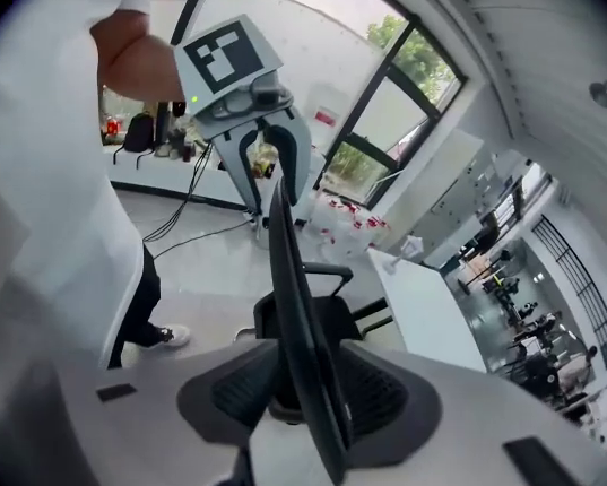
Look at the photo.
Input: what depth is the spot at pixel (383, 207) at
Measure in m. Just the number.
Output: 2.14
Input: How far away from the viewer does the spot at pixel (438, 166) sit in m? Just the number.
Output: 1.46
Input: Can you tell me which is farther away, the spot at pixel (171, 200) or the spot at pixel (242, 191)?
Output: spot at pixel (171, 200)
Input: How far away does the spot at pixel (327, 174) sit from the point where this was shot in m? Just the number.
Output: 1.73
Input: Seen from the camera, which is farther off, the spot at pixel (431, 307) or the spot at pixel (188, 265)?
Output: spot at pixel (188, 265)
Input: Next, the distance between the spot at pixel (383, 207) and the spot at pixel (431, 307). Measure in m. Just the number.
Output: 1.75
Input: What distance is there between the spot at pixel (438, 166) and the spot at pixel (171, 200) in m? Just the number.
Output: 2.71
